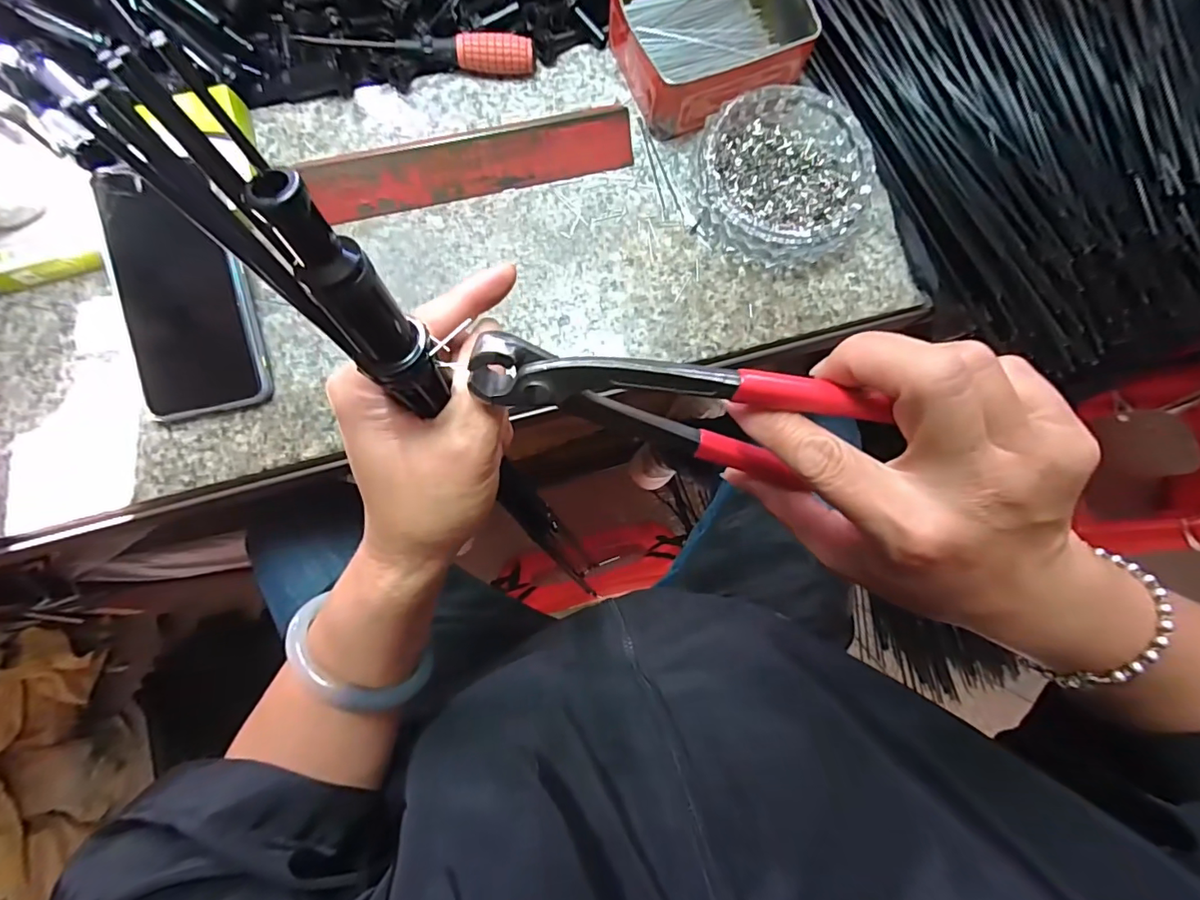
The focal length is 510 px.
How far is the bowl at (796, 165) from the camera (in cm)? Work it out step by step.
Endpoints: (785, 85), (785, 267)
Physical span ≈ 12.8 cm
Apparent span = 267 - 85 = 182 px
Distance from the camera = focal length * physical span / apparent span = 510 * 12.8 / 182 = 35.9 cm
